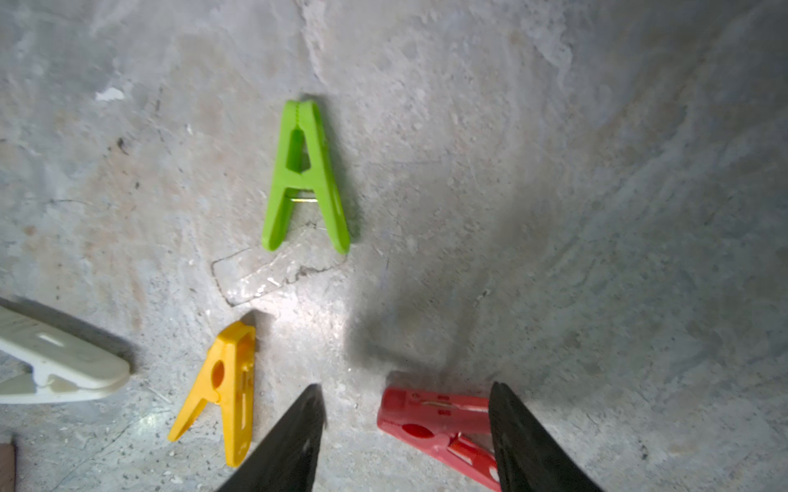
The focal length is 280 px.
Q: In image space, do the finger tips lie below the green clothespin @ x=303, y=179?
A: Yes.
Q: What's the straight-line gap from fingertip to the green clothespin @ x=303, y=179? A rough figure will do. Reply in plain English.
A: Something like 3 inches.
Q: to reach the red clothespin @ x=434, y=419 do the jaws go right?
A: yes
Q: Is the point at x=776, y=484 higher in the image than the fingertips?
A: No.
